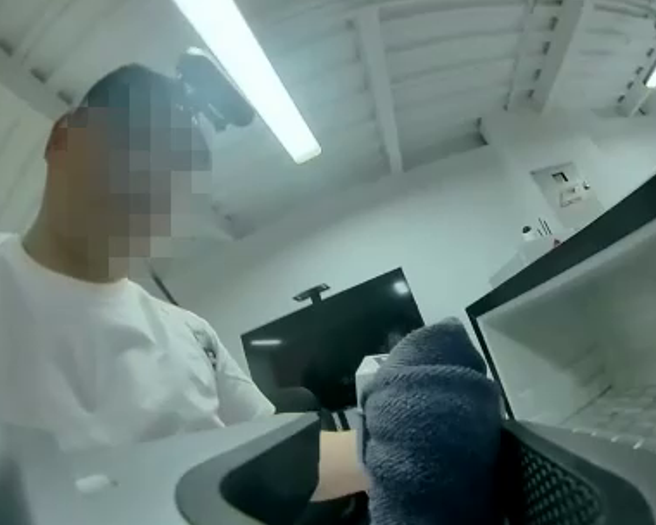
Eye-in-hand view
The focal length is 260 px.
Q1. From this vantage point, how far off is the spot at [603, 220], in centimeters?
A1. It's 10.2 cm away.

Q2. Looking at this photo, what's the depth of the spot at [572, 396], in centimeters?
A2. The spot at [572, 396] sits about 23.3 cm away.

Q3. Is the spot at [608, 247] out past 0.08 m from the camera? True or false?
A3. True.

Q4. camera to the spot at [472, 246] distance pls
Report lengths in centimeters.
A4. It's about 180.9 cm away.

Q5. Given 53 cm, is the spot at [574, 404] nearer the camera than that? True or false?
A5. True.

